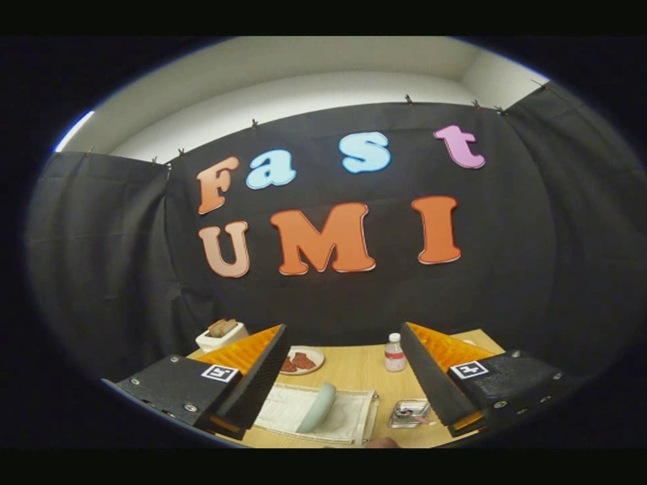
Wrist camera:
The depth of the white toaster at [221, 335] is 659 mm.
In this image, the surface at [204, 205] is behind the surface at [456, 211] by roughly 239 mm.
The 3D distance between the white toaster at [221, 335] and the surface at [456, 211] comes to 970 mm.
The scene depth at the surface at [254, 199] is 834 mm.
The surface at [476, 166] has a depth from the camera of 650 mm.
Between the surface at [211, 200] and the surface at [470, 285], the one closer to the camera is the surface at [470, 285].
Seen from the camera, the surface at [483, 159] lies at a depth of 638 mm.
